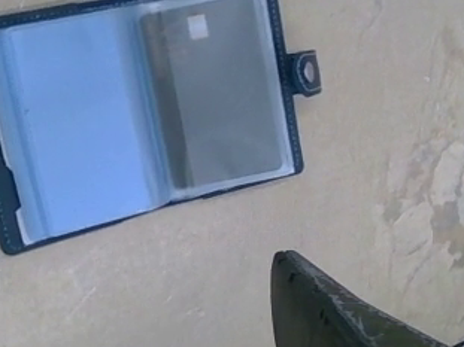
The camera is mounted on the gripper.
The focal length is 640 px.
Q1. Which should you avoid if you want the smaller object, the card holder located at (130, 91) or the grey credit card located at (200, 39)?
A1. The card holder.

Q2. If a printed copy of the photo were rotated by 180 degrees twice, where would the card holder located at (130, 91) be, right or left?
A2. Left.

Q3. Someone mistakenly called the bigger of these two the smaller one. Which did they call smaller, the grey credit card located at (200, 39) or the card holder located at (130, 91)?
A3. The card holder.

